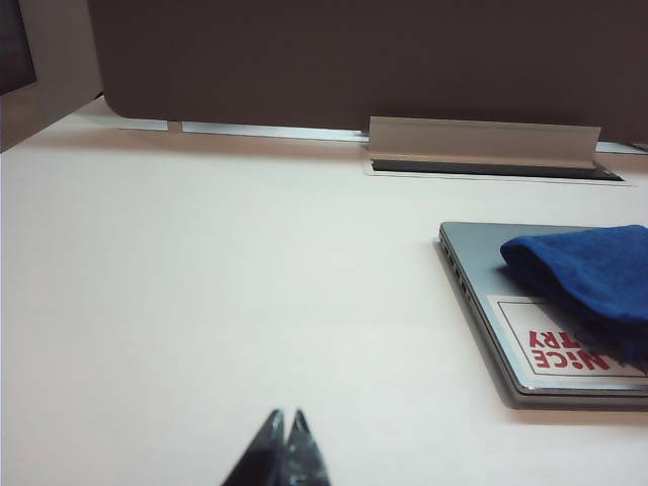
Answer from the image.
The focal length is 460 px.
Of point (184, 230) and point (498, 212), the one with the larger depth is point (498, 212).
Point (124, 26) appears at a camera distance of 70 cm.
Relative to point (226, 275), point (338, 179) is further back by 21 cm.
Point (494, 132) appears at a camera distance of 73 cm.
